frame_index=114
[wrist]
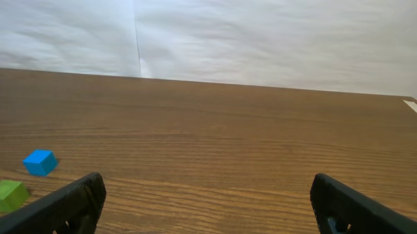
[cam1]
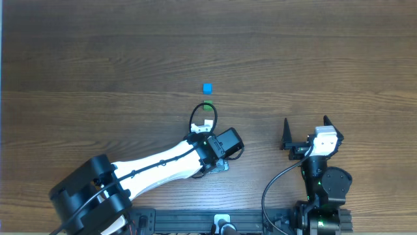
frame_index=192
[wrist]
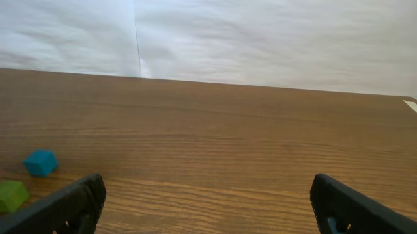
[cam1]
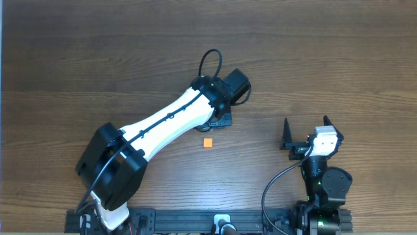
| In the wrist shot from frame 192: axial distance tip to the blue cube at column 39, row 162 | 0.16 m |
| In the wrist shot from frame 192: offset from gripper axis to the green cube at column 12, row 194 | left: 0.24 m / down: 0.13 m |
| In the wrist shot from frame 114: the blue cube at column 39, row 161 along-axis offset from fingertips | 0.16 m |
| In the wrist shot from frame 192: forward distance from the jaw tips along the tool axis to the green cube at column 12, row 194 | 0.10 m |
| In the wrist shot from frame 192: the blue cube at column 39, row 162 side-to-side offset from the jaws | left: 0.24 m |
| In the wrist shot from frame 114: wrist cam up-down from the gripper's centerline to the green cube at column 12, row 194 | down: 0.13 m |
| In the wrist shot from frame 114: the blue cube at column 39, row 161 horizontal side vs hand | left |
